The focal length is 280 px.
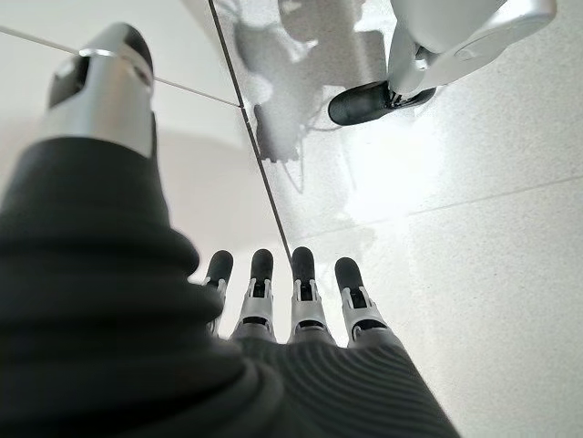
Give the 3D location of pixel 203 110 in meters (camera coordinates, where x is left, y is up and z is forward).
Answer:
(0.087, 0.118, 0.369)

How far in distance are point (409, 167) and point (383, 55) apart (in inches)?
8.18

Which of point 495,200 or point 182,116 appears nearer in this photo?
point 182,116

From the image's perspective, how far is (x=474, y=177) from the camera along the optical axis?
537 millimetres

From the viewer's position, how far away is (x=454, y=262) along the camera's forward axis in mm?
576

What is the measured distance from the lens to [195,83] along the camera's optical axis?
14.37 inches

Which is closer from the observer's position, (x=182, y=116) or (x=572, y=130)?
(x=182, y=116)

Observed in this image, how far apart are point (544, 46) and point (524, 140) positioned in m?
0.15

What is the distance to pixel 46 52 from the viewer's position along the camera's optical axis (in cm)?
17.9

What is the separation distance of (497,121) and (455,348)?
45.5cm

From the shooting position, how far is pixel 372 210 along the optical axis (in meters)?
0.58

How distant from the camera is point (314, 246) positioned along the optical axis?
0.62 metres

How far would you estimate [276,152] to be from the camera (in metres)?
0.59

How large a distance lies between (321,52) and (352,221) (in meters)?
0.33

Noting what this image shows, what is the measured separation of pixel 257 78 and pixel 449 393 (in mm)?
778

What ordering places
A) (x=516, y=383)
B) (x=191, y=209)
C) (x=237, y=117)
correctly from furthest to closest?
(x=516, y=383) → (x=237, y=117) → (x=191, y=209)

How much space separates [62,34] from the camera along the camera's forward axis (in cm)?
19.5

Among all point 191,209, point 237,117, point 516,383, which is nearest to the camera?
point 191,209

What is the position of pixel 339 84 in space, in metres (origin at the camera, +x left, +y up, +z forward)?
(-0.128, 0.222, 0.544)

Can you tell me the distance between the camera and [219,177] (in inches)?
14.36

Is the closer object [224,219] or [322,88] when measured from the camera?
[224,219]

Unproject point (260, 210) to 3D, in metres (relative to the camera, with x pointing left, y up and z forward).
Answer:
(0.018, -0.013, 0.482)

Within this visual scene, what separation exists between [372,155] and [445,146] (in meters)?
0.13
